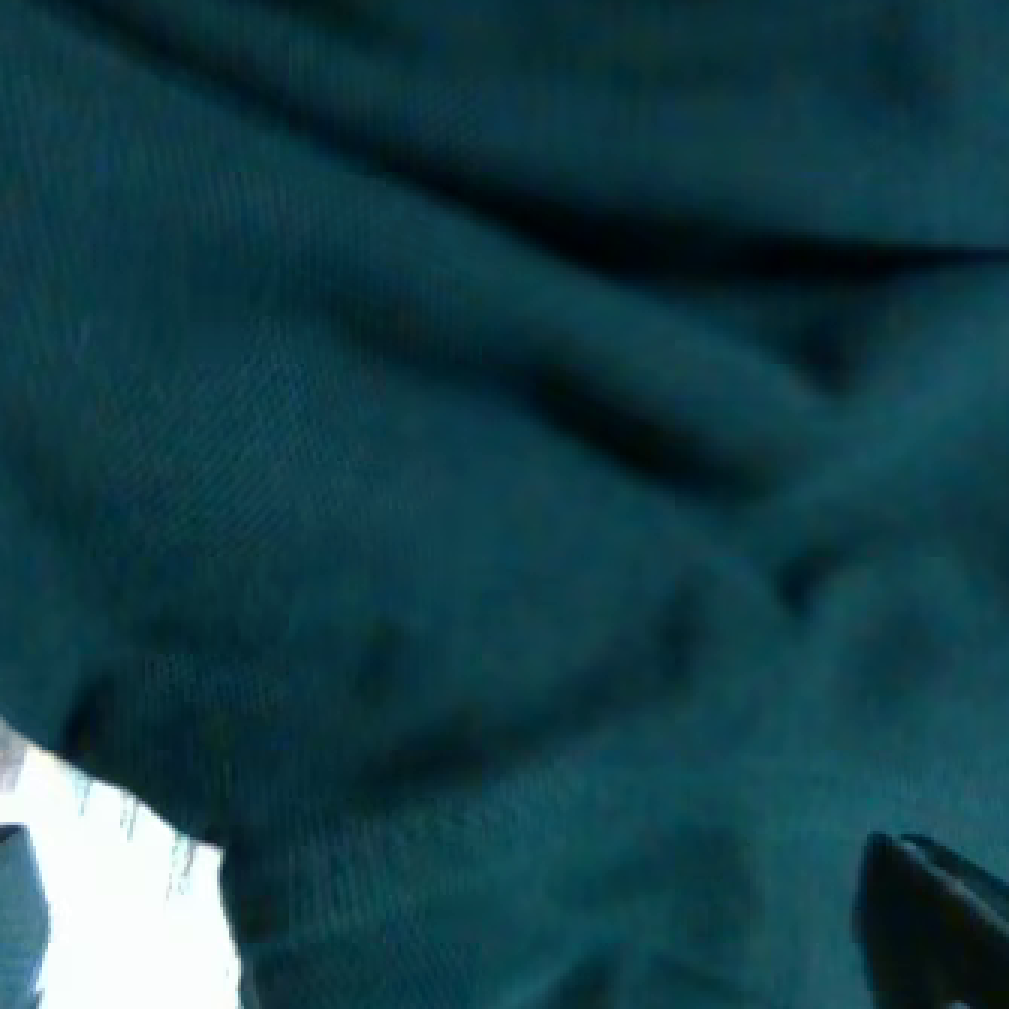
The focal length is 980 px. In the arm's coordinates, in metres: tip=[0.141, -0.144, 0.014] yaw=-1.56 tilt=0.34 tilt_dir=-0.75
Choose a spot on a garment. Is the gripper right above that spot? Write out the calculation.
Garment: pixel (624, 435)
Where the gripper would land: (421, 763)
Gap right in the picture ≈ 0.028 m
Gap up in the picture ≈ 0.040 m
Picture right, in the arm's axes = (cos(yaw), sin(yaw)) = (cos(-1.56), sin(-1.56)) = (0.011, -1.000)
Picture up, in the arm's axes = (-sin(yaw), cos(yaw)) = (1.000, 0.011)
Move = gap right × picture right + gap up × picture up = 0.028 × (0.011, -1.000) + 0.040 × (1.000, 0.011) = (0.040, -0.028) m
Goal = tip + move = (0.141, -0.144) + (0.040, -0.028) = (0.181, -0.172) m
Length of the move = √(0.040² + (-0.028)²) = 0.049 m
Lined up (within 0.02 m)? 0.049 ≥ 0.02, so no
